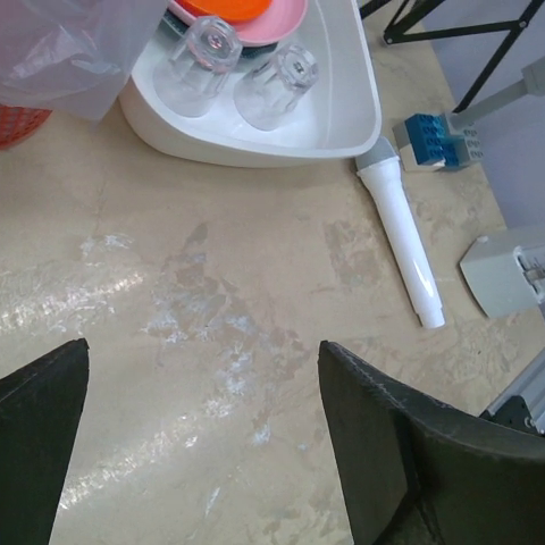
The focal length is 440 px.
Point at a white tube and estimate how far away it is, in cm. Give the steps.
Position in the image: (382, 176)
Edges: (377, 163), (443, 324)
Span in the image = √((443 - 377)² + (324 - 163)²) = 174 px
Actual span ≈ 20.5 cm
Distance = focal length · actual span / span in the image = 440 · 20.5 / 174 = 51.8 cm
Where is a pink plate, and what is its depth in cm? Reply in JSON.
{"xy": [276, 25], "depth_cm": 46.7}
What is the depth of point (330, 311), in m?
0.471
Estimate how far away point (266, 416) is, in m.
0.403
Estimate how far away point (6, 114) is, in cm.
27.4
